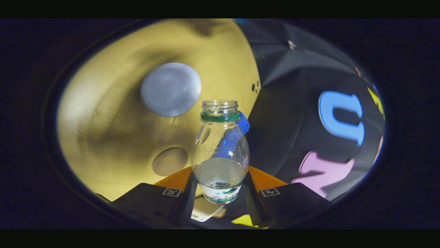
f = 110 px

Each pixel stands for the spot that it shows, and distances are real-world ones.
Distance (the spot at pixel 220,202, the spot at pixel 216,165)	8.6 cm
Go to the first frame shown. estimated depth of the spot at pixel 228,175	9.5 cm
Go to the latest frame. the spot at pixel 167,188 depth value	6.9 cm
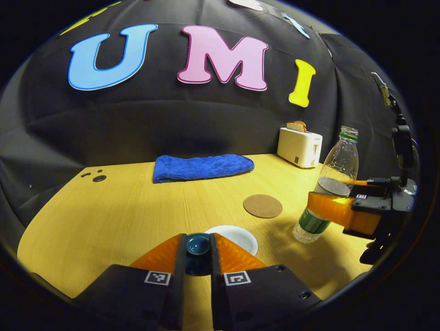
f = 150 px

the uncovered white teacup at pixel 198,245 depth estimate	11.5 cm
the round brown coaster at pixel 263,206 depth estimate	33.5 cm
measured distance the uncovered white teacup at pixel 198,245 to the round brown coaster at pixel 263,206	25.4 cm
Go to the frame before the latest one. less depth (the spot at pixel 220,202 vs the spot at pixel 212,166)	the spot at pixel 212,166
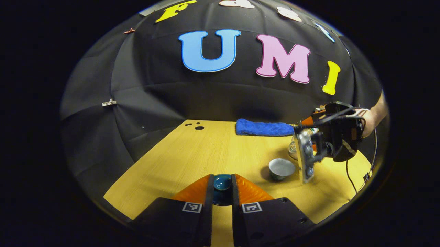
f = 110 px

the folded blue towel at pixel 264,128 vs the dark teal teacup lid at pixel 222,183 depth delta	51.2 cm
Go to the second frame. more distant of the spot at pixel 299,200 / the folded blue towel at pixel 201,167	the folded blue towel at pixel 201,167
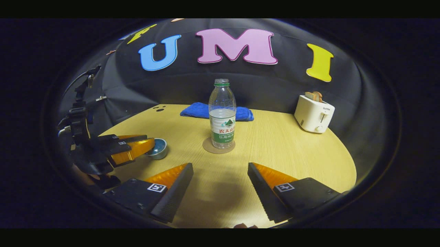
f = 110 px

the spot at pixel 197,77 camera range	47.6 cm
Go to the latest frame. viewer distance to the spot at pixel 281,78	37.1 cm
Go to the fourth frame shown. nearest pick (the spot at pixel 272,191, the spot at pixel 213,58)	the spot at pixel 272,191
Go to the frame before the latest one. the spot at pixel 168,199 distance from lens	6.1 cm
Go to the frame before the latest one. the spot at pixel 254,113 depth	69.2 cm
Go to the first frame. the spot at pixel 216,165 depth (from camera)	9.2 cm
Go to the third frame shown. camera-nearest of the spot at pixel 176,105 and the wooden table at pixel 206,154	the wooden table at pixel 206,154
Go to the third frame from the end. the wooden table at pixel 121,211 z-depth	26.8 cm
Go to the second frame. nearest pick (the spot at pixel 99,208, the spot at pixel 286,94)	the spot at pixel 99,208
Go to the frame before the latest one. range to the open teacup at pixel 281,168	27.2 cm
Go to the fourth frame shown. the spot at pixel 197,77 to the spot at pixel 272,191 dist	59.0 cm
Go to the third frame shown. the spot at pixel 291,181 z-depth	24.1 cm
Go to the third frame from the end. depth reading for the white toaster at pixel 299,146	57.2 cm
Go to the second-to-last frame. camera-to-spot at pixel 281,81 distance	54.2 cm
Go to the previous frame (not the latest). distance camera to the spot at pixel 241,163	35.0 cm
